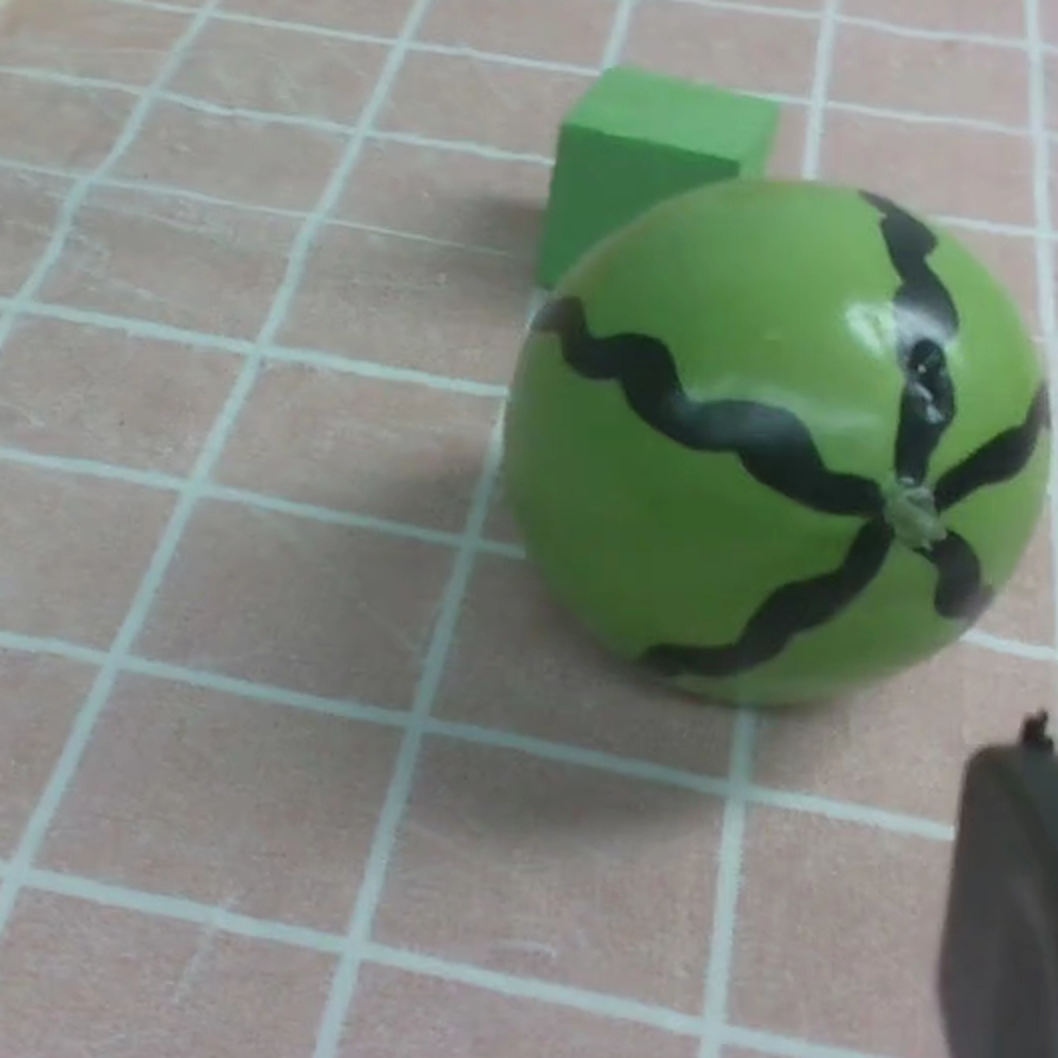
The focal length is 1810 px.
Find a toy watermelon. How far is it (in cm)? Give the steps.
Pixel: (773, 431)
Endpoints: (505, 442), (1045, 442)
Size in pixels = 1045 − 505 = 540 px
Physical size ≈ 7.5 cm
Depth = focal length × physical size ÷ size in pixels = 1810 × 7.5 ÷ 540 = 25.1 cm
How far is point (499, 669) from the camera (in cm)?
28.5
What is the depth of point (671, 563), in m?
0.25
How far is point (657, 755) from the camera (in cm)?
27.3
